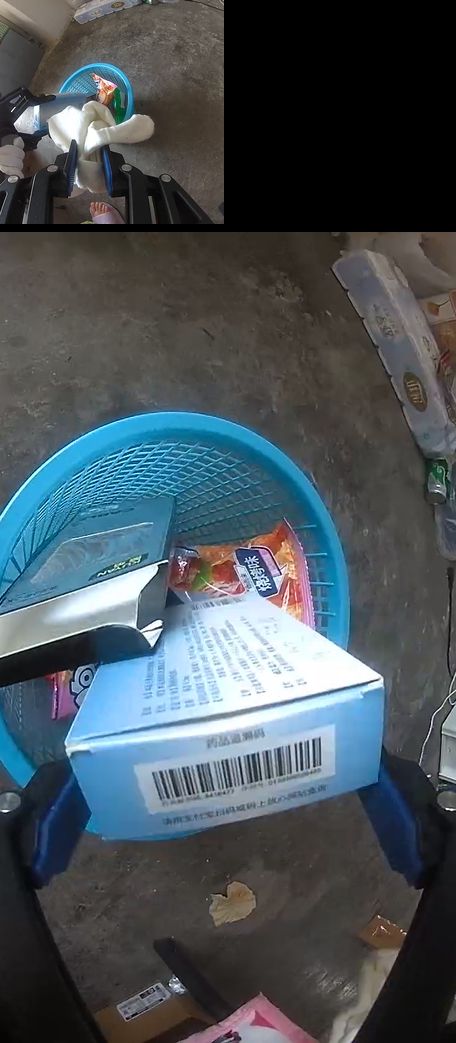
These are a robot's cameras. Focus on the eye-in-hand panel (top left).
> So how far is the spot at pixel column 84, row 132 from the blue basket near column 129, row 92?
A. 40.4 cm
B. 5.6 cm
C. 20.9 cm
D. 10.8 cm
C. 20.9 cm
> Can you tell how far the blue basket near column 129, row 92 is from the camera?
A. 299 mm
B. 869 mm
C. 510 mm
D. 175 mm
A. 299 mm
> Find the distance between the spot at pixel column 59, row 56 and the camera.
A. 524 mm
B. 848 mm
B. 848 mm
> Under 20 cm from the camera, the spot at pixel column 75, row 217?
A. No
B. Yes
A. No
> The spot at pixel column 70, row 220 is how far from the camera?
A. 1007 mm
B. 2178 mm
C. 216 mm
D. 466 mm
D. 466 mm
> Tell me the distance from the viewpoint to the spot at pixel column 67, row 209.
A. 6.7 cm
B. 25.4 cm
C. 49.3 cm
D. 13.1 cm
C. 49.3 cm
